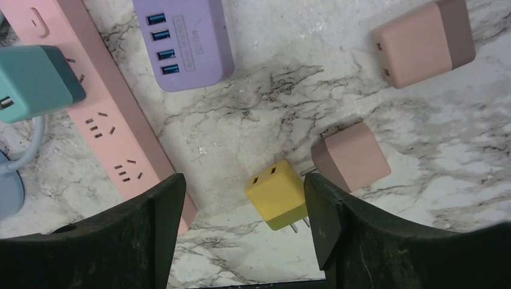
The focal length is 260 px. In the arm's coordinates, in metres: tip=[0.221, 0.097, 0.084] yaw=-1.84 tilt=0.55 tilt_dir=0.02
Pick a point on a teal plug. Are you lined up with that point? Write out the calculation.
Teal plug: at (41, 88)
Spot straight below the gripper: (263, 138)
Offset right in the picture ≈ -0.130 m
Offset up in the picture ≈ 0.047 m
Picture right, in the arm's axes = (cos(yaw), sin(yaw)) = (cos(-1.84), sin(-1.84)) = (-0.266, -0.964)
Picture up, in the arm's axes = (-sin(yaw), cos(yaw)) = (0.964, -0.266)
Move = offset right × picture right + offset up × picture up = -0.130 × (-0.266, -0.964) + 0.047 × (0.964, -0.266) = (0.080, 0.113) m
Goal = tip + move = (0.221, 0.097) + (0.080, 0.113) = (0.301, 0.210) m
Length of the move = √(0.080² + 0.113²) = 0.138 m
Lined up (within 0.02 m)? 0.138 ≥ 0.02, so no
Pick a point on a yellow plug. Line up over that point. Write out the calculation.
Yellow plug: at (273, 191)
Spot straight below the gripper: (263, 138)
Offset right in the picture ≈ 0.013 m
Offset up in the picture ≈ -0.035 m
Picture right, in the arm's axes = (cos(yaw), sin(yaw)) = (cos(-1.84), sin(-1.84)) = (-0.266, -0.964)
Picture up, in the arm's axes = (-sin(yaw), cos(yaw)) = (0.964, -0.266)
Move = offset right × picture right + offset up × picture up = 0.013 × (-0.266, -0.964) + (-0.035) × (0.964, -0.266) = (-0.037, -0.003) m
Goal = tip + move = (0.221, 0.097) + (-0.037, -0.003) = (0.184, 0.094) m
Length of the move = √((-0.037)² + (-0.003)²) = 0.037 m
Lined up already (within 0.02 m)? 0.037 ≥ 0.02, so no
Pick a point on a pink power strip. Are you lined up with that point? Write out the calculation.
Pink power strip: at (50, 22)
Spot straight below the gripper: (263, 138)
Offset right in the picture ≈ -0.141 m
Offset up in the picture ≈ 0.088 m
Picture right, in the arm's axes = (cos(yaw), sin(yaw)) = (cos(-1.84), sin(-1.84)) = (-0.266, -0.964)
Picture up, in the arm's axes = (-sin(yaw), cos(yaw)) = (0.964, -0.266)
Move = offset right × picture right + offset up × picture up = -0.141 × (-0.266, -0.964) + 0.088 × (0.964, -0.266) = (0.122, 0.113) m
Goal = tip + move = (0.221, 0.097) + (0.122, 0.113) = (0.343, 0.210) m
Length of the move = √(0.122² + 0.113²) = 0.166 m
Lined up (within 0.02 m)? 0.166 ≥ 0.02, so no
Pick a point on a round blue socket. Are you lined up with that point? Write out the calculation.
Round blue socket: at (13, 203)
Spot straight below the gripper: (263, 138)
Offset right in the picture ≈ -0.256 m
Offset up in the picture ≈ -0.078 m
Picture right, in the arm's axes = (cos(yaw), sin(yaw)) = (cos(-1.84), sin(-1.84)) = (-0.266, -0.964)
Picture up, in the arm's axes = (-sin(yaw), cos(yaw)) = (0.964, -0.266)
Move = offset right × picture right + offset up × picture up = -0.256 × (-0.266, -0.964) + (-0.078) × (0.964, -0.266) = (-0.007, 0.268) m
Goal = tip + move = (0.221, 0.097) + (-0.007, 0.268) = (0.214, 0.365) m
Length of the move = √((-0.007)² + 0.268²) = 0.268 m
Lined up (within 0.02 m)? 0.268 ≥ 0.02, so no
